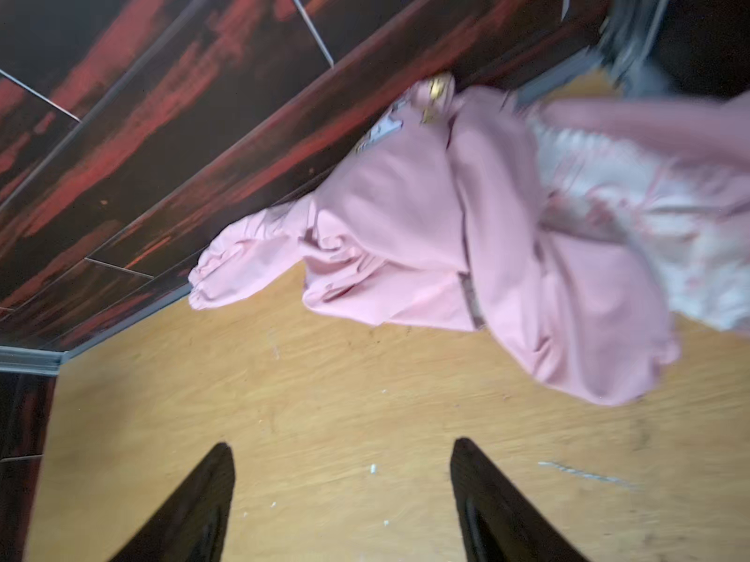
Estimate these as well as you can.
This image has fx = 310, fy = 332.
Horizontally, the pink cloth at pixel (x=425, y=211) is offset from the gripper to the right.
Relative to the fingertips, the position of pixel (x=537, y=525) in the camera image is lower.
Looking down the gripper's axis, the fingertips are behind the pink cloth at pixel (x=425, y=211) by 20.8 cm.
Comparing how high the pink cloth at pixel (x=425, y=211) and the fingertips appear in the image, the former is higher.
